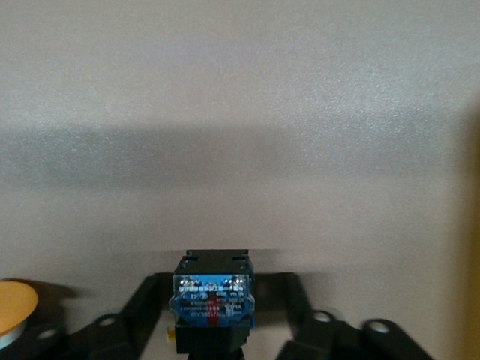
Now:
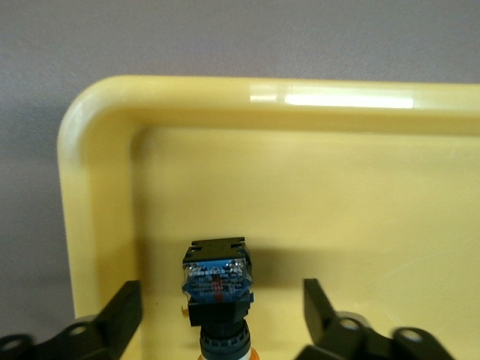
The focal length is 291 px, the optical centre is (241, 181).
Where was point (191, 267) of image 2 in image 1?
moved
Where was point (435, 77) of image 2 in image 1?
out of view
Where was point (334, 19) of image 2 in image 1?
out of view
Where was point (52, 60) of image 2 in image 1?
[461, 38]
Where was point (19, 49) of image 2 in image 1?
[423, 29]
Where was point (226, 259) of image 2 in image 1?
moved
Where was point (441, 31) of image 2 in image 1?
out of view
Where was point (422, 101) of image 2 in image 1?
out of view
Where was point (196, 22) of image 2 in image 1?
out of view
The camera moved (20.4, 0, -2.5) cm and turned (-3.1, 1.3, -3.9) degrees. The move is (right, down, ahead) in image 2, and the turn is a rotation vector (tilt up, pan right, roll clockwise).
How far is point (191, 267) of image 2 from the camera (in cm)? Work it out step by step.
In image 1: it moved, so can't triangulate
Estimated depth ≈ 14.7 cm
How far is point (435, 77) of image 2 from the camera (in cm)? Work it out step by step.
In image 1: out of view, so can't triangulate
Estimated depth ≈ 15.5 cm
